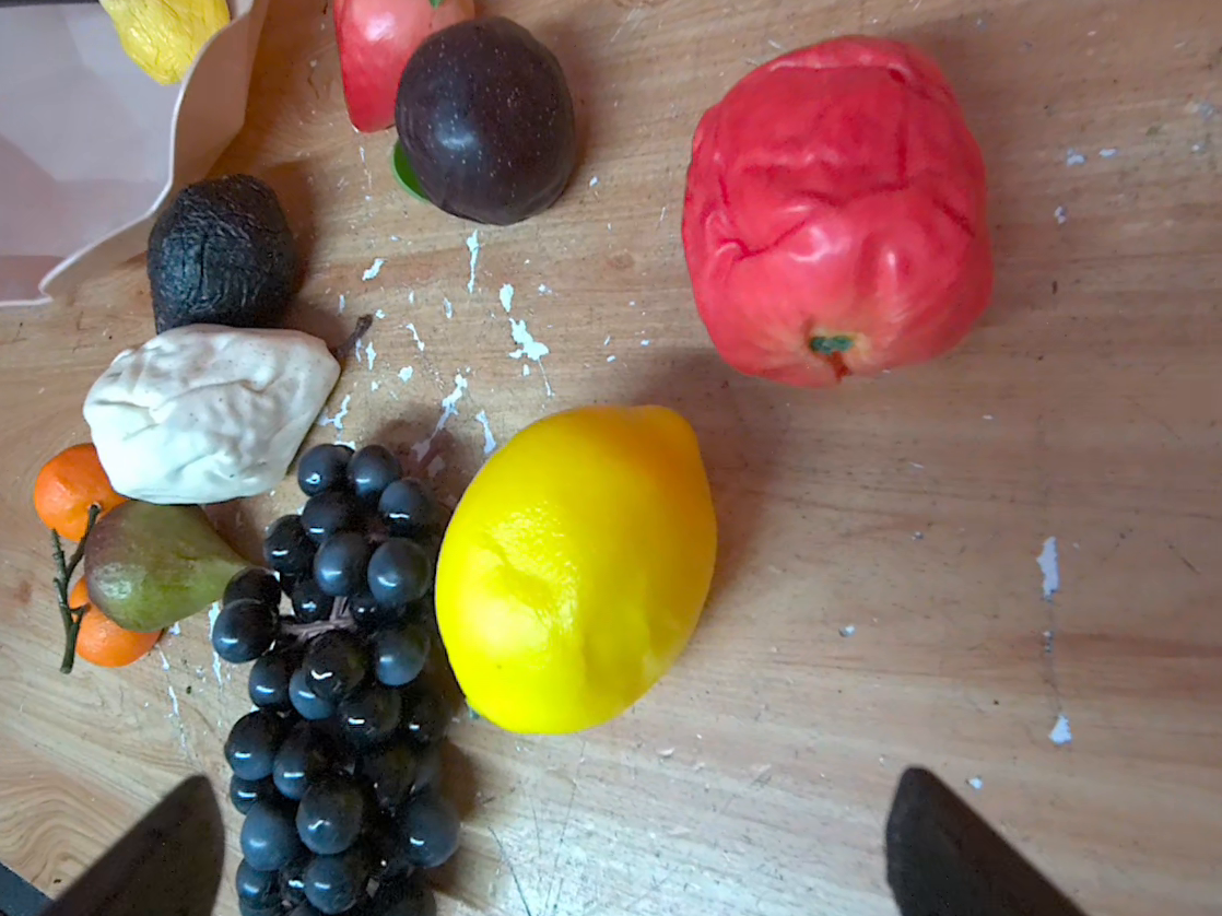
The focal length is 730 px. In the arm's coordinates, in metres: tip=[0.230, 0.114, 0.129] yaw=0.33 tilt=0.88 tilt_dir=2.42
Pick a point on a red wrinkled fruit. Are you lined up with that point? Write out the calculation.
Red wrinkled fruit: pixel (837, 211)
Going straight down, the gripper lands at: (797, 714)
Gap right in the image ≈ 0.033 m
Gap up in the image ≈ 0.094 m
Image right, in the arm's axes = (cos(yaw), sin(yaw)) = (cos(0.33), sin(0.33)) = (0.946, 0.324)
Image up, in the arm's axes = (-sin(yaw), cos(yaw)) = (-0.324, 0.946)
Move = gap right * image right + gap up * image up = 0.033 * (0.946, 0.324) + 0.094 * (-0.324, 0.946) = (0.001, 0.100) m
New position = tip + move = (0.230, 0.114) + (0.001, 0.100) = (0.231, 0.214) m
Length of the move = sqrt(0.001^2 + 0.100^2) = 0.100 m
Lined up (within 0.02 m)? 0.100 >= 0.02, so no
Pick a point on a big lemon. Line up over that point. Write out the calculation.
Big lemon: pixel (576, 571)
Going straight down, the gripper lands at: (797, 714)
Gap right in the image ≈ -0.033 m
Gap up in the image ≈ 0.033 m
Image right, in the arm's axes = (cos(yaw), sin(yaw)) = (cos(0.33), sin(0.33)) = (0.946, 0.324)
Image up, in the arm's axes = (-sin(yaw), cos(yaw)) = (-0.324, 0.946)
Move = gap right * image right + gap up * image up = -0.033 * (0.946, 0.324) + 0.033 * (-0.324, 0.946) = (-0.042, 0.021) m
New position = tip + move = (0.230, 0.114) + (-0.042, 0.021) = (0.188, 0.135) m
Length of the move = sqrt((-0.042)^2 + 0.021^2) = 0.047 m
Lined up before moving (within 0.02 m)? 0.047 >= 0.02, so no
